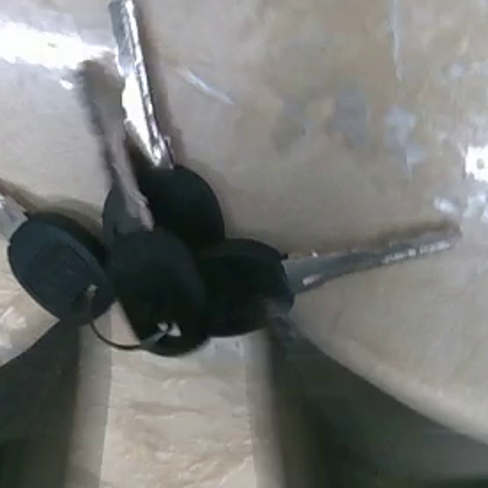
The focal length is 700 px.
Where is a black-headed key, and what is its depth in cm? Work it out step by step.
Position in the image: (158, 283)
Edges: (79, 68), (182, 352)
Size in the image = √((182 − 79)² + (352 − 68)²) = 302 px
Real size ≈ 6.7 cm
Depth = focal length × real size / size in the image = 700 × 6.7 / 302 = 15.5 cm
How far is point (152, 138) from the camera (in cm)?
15.0
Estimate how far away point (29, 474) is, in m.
0.111
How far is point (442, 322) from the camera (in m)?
0.152
